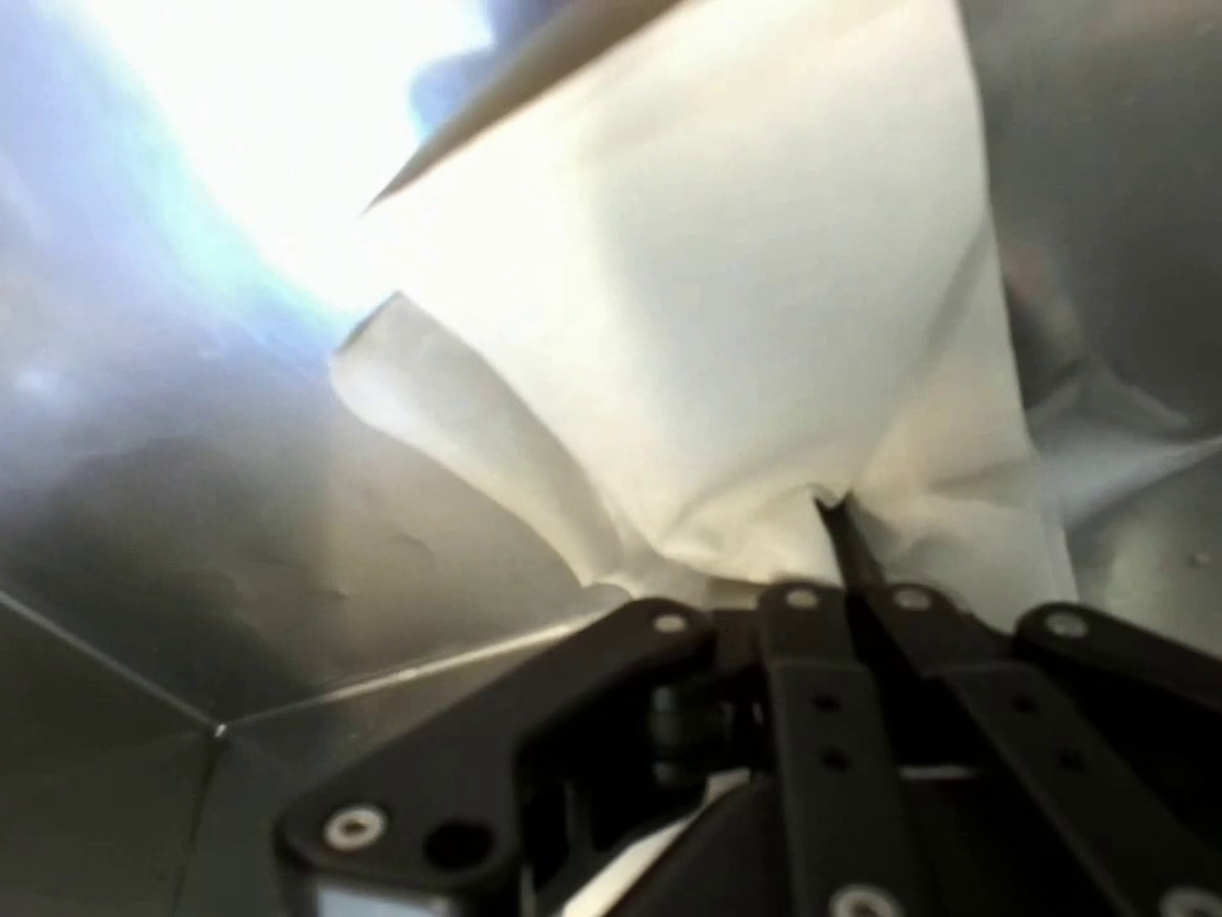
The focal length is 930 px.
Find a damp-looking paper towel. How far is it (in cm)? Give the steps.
Position in the image: (689, 341)
Edge pixels: (382, 310), (1003, 310)
Size in pixels = 1003 - 382 = 621 px
True size ≈ 8.9 cm
Distance from the camera = focal length · true size / size in pixels = 930 · 8.9 / 621 = 13.3 cm
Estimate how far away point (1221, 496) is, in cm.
16.8
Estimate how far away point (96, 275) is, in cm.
12.3
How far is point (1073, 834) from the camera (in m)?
0.077
